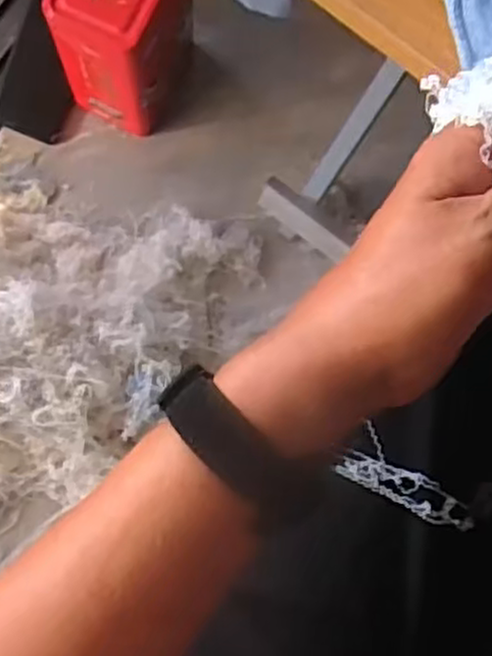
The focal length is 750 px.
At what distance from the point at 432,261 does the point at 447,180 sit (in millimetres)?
28

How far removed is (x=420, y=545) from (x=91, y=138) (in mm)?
591

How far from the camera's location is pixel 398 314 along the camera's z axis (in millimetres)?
238

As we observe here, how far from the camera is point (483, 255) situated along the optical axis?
23.7 cm

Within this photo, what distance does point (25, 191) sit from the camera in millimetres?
814

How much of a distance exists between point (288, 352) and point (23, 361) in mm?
515

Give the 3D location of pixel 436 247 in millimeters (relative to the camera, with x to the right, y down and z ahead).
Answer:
(59, -24, 240)

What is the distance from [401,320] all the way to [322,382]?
0.102ft

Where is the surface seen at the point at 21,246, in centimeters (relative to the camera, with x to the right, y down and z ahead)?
(-23.7, -8.4, 79.1)

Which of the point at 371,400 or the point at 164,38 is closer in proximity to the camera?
the point at 371,400

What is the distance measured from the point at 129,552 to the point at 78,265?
1.925 ft

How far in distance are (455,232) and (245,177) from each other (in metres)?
0.621

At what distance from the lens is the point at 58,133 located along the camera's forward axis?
83.1cm

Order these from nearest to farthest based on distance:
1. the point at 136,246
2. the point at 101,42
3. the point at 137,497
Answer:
the point at 137,497
the point at 101,42
the point at 136,246

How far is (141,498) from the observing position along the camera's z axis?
24.2cm

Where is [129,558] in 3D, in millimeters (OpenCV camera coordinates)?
(-38, 76, 238)

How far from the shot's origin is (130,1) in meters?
0.673

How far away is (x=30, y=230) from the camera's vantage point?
80.0cm

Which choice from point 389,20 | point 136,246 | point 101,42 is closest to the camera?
point 389,20

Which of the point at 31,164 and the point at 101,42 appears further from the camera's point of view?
the point at 31,164

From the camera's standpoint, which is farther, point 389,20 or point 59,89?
point 59,89

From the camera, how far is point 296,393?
24.0 cm

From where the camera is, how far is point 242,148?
839 millimetres
